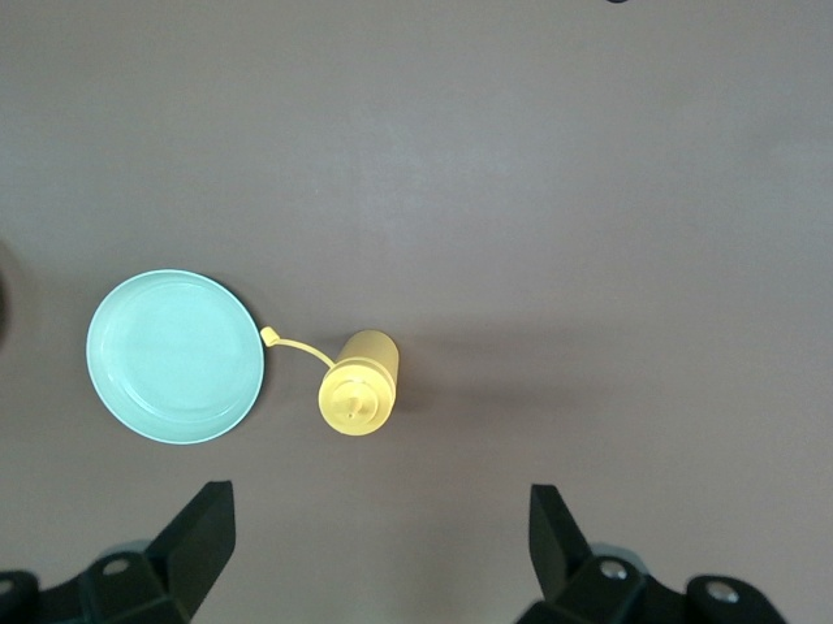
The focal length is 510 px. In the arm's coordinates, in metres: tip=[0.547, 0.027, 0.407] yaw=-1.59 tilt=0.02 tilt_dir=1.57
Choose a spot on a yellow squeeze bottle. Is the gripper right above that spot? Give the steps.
Yellow squeeze bottle: at (358, 388)
Where the gripper would land: (414, 325)
Offset right in the picture ≈ -0.040 m
Offset up in the picture ≈ -0.027 m
Picture right, in the arm's axes = (cos(yaw), sin(yaw)) = (cos(-1.59), sin(-1.59)) = (-0.019, -1.000)
Picture up, in the arm's axes = (-sin(yaw), cos(yaw)) = (1.000, -0.019)
Move = offset right × picture right + offset up × picture up = -0.040 × (-0.019, -1.000) + (-0.027) × (1.000, -0.019) = (-0.026, 0.041) m
New position = tip + move = (0.547, 0.027) + (-0.026, 0.041) = (0.521, 0.068) m
Distance to move = √((-0.026)² + 0.041²) = 0.049 m
Lined up (within 0.02 m)? 0.049 ≥ 0.02, so no
